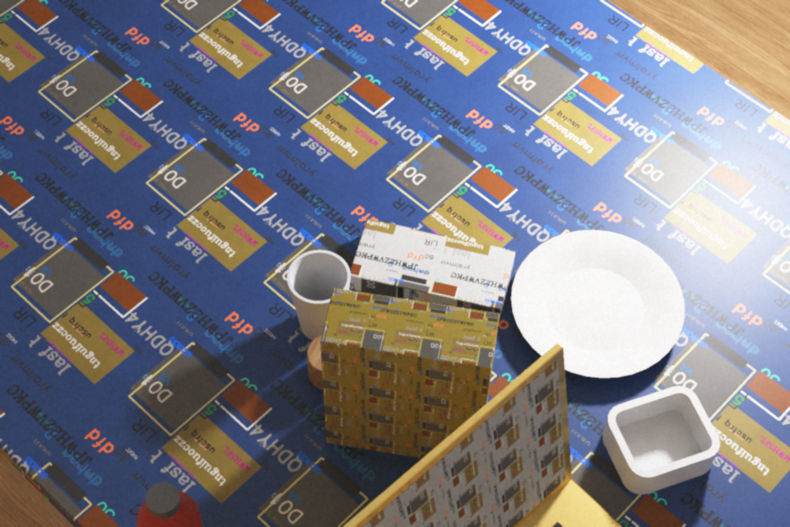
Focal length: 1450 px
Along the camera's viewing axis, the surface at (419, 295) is 1.58 metres out.
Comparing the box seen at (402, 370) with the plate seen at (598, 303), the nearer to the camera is the box.
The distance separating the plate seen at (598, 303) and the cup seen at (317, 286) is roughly 0.31 metres.
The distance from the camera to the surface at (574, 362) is 1.54 metres.
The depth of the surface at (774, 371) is 1.55 metres.
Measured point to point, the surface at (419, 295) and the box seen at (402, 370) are 0.24 metres apart.
